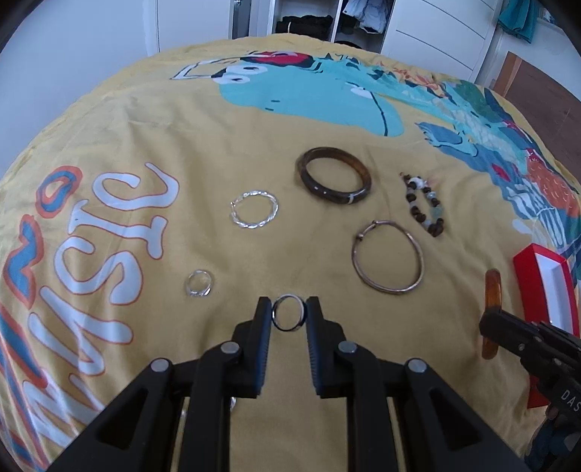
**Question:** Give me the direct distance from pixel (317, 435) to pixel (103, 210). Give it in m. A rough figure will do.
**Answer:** ~0.24 m

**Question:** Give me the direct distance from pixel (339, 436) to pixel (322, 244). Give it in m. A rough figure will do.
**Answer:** ~0.14 m

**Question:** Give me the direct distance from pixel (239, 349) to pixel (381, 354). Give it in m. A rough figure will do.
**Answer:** ~0.11 m

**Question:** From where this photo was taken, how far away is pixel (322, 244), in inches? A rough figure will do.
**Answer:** ~7 in

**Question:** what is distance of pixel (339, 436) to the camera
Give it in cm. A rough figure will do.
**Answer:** ~10 cm

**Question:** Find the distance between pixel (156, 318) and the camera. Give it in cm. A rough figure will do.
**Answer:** ~13 cm

